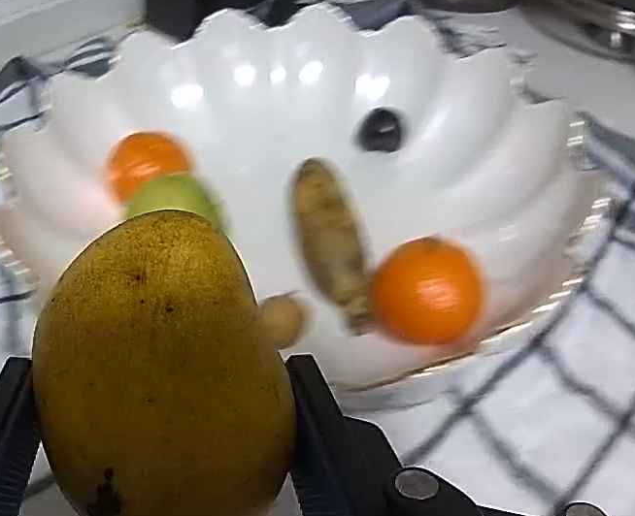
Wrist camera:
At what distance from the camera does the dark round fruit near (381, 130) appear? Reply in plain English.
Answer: The estimated depth of the dark round fruit near (381, 130) from the camera is 0.346 m.
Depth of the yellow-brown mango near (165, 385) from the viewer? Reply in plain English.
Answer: The yellow-brown mango near (165, 385) appears at a camera distance of 0.094 m.
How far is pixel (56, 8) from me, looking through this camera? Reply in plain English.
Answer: The z-distance from the camera to pixel (56, 8) is 0.471 m.
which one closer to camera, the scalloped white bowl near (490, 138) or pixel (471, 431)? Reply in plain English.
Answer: Comparing how far the scalloped white bowl near (490, 138) and pixel (471, 431) are from the camera, the nearer is pixel (471, 431).
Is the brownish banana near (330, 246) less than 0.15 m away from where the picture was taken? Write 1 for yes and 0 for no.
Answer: 0
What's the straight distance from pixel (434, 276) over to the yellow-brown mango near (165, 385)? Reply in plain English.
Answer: Straight-line distance, pixel (434, 276) to the yellow-brown mango near (165, 385): 0.157 m.
